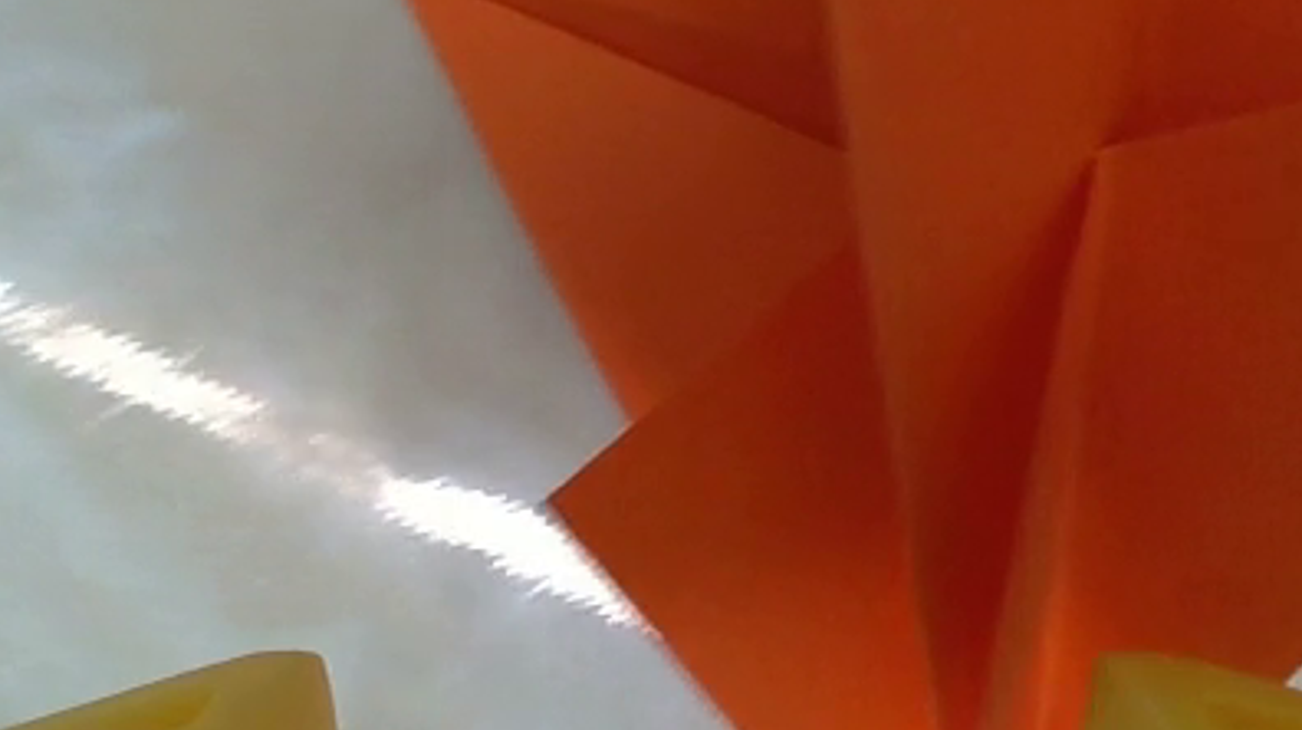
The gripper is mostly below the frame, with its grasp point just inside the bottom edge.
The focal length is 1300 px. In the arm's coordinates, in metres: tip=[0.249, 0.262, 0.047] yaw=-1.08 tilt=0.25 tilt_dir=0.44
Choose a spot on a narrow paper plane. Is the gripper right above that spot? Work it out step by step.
Narrow paper plane: pixel (1066, 80)
Where the gripper would land: (710, 640)
Offset right in the picture ~ 0.026 m
Offset up in the picture ~ 0.045 m
Picture right, in the arm's axes = (cos(yaw), sin(yaw)) = (cos(-1.08), sin(-1.08)) = (0.471, -0.882)
Picture up, in the arm's axes = (-sin(yaw), cos(yaw)) = (0.882, 0.471)
Move = offset right * picture right + offset up * picture up = 0.026 * (0.471, -0.882) + 0.045 * (0.882, 0.471) = (0.052, -0.002) m
Goal = tip + move = (0.249, 0.262) + (0.052, -0.002) = (0.301, 0.260) m
Length of the move = sqrt(0.052**2 + (-0.002)**2) = 0.052 m
Lined up (within 0.02 m)? 0.052 >= 0.02, so no
